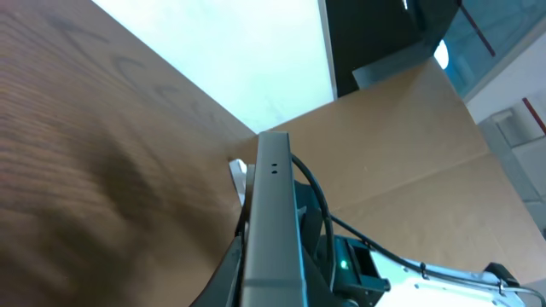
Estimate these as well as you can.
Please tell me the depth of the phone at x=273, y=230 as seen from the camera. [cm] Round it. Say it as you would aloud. eight centimetres
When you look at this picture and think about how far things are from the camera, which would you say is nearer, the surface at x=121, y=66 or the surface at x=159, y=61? the surface at x=121, y=66
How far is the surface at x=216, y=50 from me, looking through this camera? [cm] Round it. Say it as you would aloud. sixty-five centimetres
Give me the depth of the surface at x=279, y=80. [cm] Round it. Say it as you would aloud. eighty-six centimetres
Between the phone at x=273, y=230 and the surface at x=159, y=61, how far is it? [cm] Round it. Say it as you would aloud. sixty-one centimetres
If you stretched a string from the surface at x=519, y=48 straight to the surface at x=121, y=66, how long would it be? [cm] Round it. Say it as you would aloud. one hundred ninety-six centimetres
